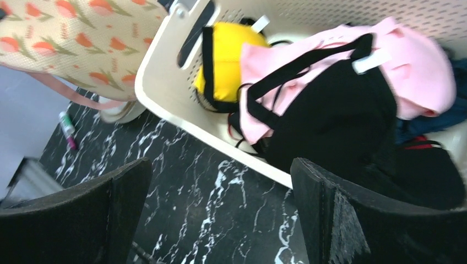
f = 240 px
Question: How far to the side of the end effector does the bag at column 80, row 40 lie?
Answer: From here, 209 mm left.

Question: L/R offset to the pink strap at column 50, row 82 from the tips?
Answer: Roughly 285 mm left for the pink strap at column 50, row 82.

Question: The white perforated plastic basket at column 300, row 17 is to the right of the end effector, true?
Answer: Yes.

